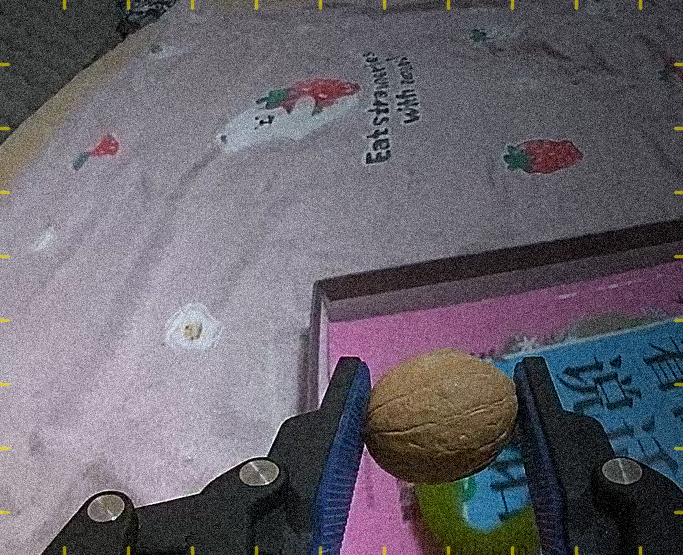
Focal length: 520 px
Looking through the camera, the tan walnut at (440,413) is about 99 mm away.
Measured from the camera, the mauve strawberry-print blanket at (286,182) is 443 mm away.
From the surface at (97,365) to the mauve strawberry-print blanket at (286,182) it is 220 mm.
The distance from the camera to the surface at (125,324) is 336 mm.
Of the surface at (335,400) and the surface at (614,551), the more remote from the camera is the surface at (335,400).
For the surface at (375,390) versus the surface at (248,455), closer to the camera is the surface at (375,390).
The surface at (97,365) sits 313 mm from the camera.
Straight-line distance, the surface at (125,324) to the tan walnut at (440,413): 290 mm.
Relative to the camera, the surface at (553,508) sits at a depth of 73 mm.
